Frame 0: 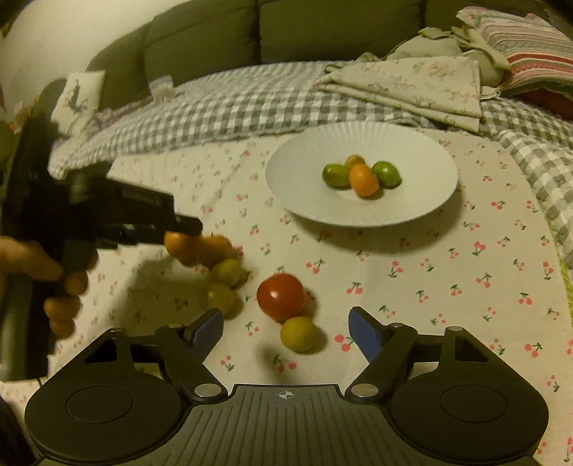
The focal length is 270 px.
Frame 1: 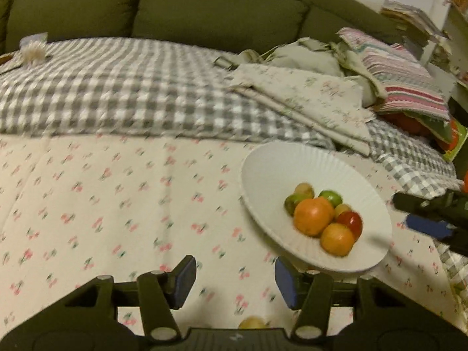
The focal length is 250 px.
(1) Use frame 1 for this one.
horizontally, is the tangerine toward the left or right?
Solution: right
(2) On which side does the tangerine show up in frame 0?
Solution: left
